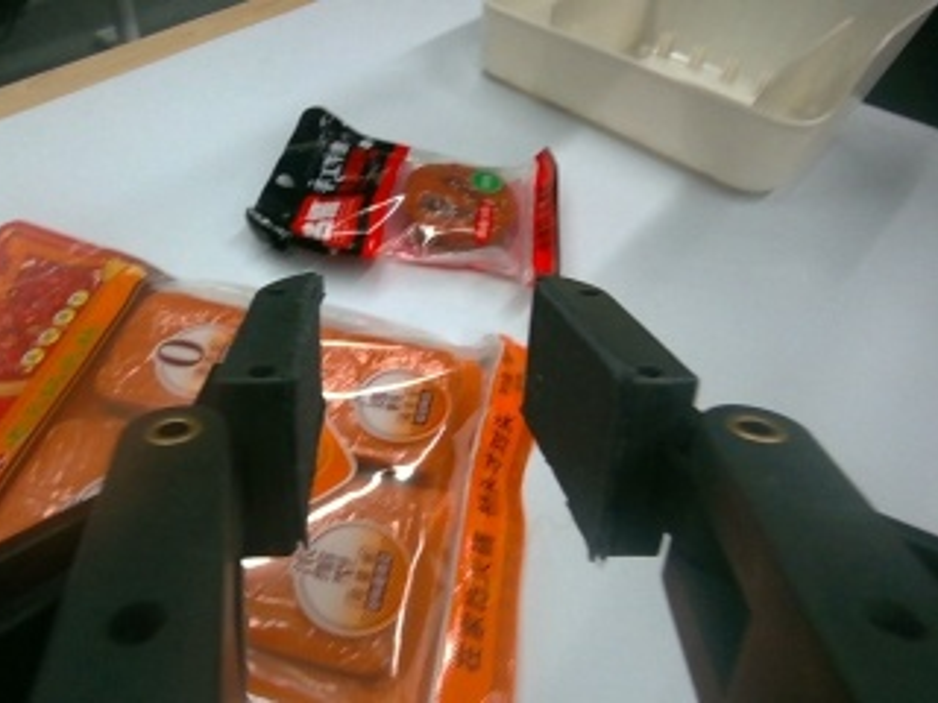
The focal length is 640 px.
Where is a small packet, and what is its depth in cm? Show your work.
Location: (370, 197)
Opposite edges: (270, 174), (555, 215)
Apparent span = √((555 − 270)² + (215 − 174)²) = 288 px
Physical span ≈ 15.1 cm
Depth = focal length × physical span ÷ apparent span = 640 × 15.1 ÷ 288 = 33.6 cm
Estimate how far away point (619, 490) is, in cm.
8.4
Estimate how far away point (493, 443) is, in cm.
24.1
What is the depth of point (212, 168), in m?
0.362
